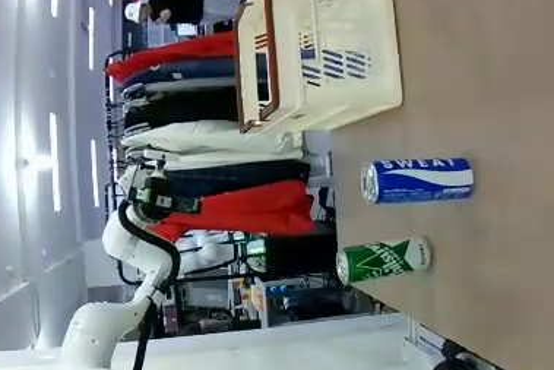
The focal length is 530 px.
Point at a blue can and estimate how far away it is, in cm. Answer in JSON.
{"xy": [401, 179], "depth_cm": 60.2}
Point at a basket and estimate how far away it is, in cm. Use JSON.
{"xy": [317, 13], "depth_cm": 73.6}
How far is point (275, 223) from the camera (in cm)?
214.5
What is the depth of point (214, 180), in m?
2.05
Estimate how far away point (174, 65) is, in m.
2.09
